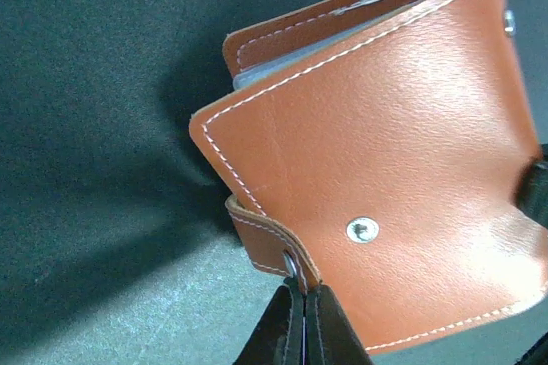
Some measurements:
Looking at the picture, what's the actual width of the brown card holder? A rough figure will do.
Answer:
0.08 metres.
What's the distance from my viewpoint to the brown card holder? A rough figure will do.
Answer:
0.10 metres.
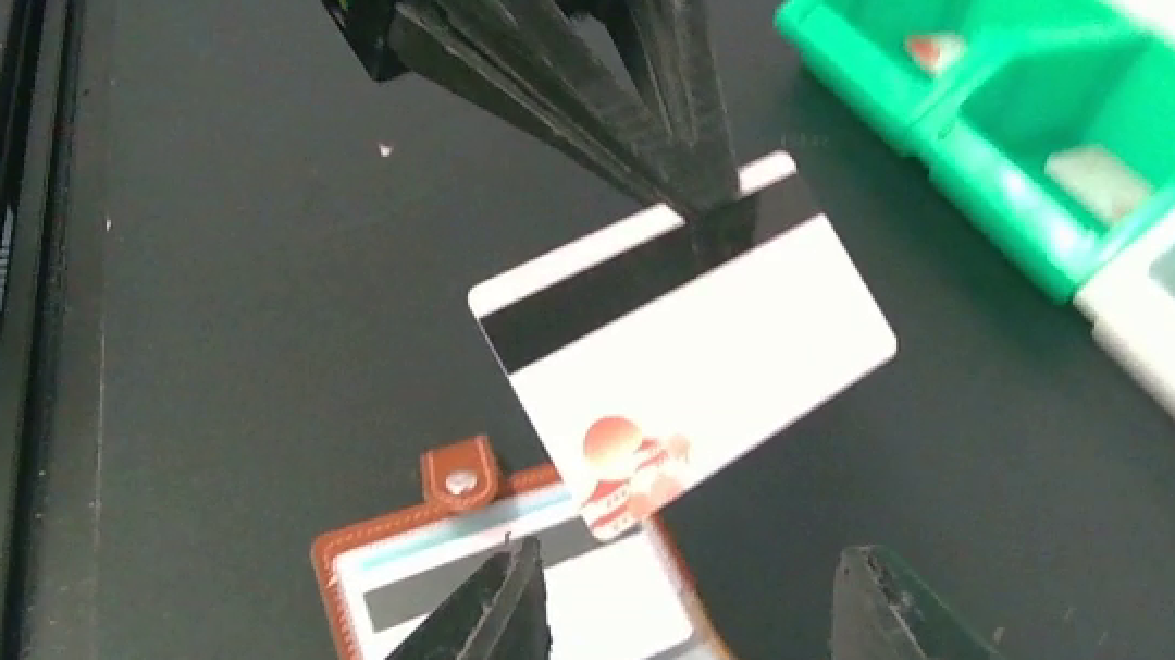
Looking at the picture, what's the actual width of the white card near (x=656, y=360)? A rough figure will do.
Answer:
0.05 metres.
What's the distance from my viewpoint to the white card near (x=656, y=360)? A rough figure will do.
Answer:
0.17 metres.
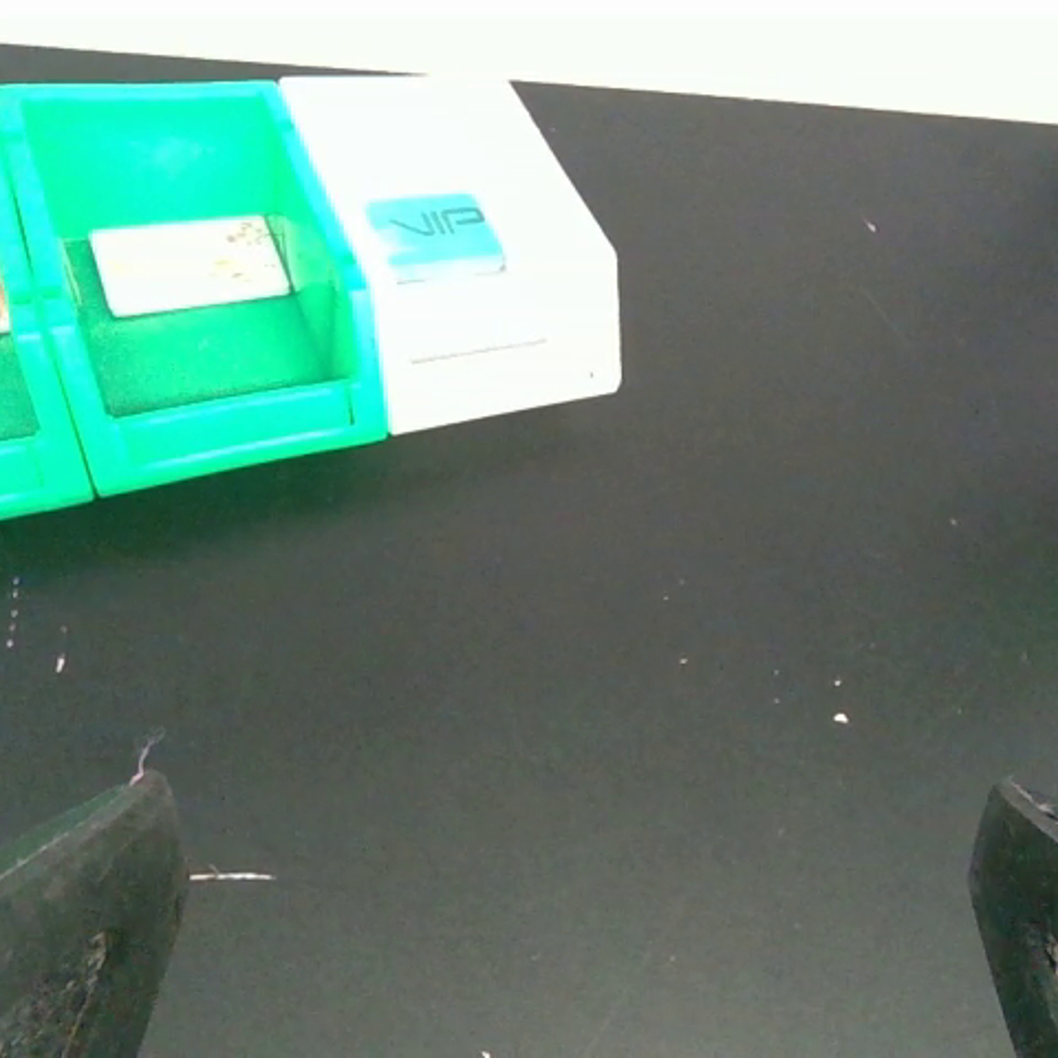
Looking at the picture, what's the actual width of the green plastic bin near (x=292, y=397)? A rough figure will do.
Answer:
0.12 metres.
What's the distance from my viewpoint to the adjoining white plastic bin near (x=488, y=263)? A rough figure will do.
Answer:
0.49 metres.
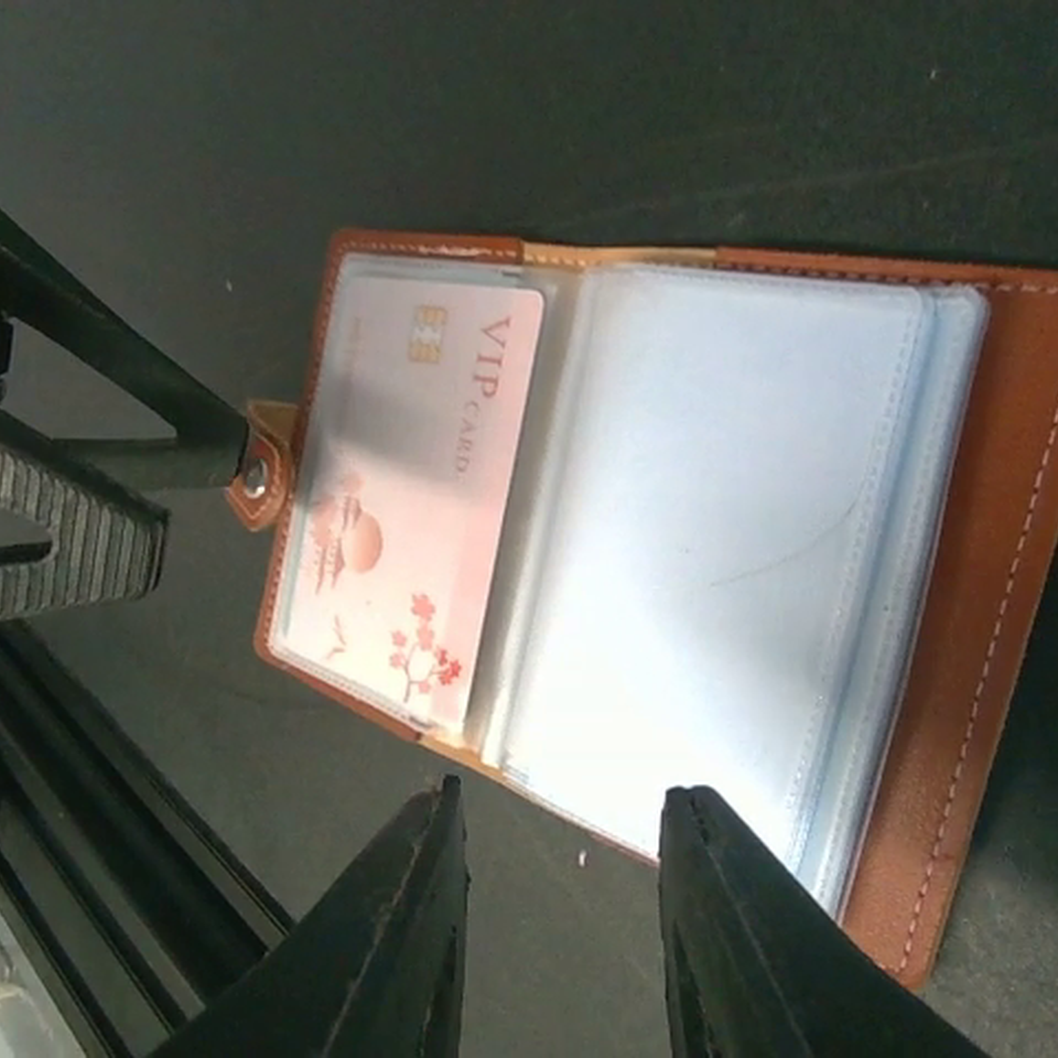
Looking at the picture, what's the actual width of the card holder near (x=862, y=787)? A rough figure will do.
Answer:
0.10 metres.
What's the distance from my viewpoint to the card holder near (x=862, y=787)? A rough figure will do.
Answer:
0.12 metres.
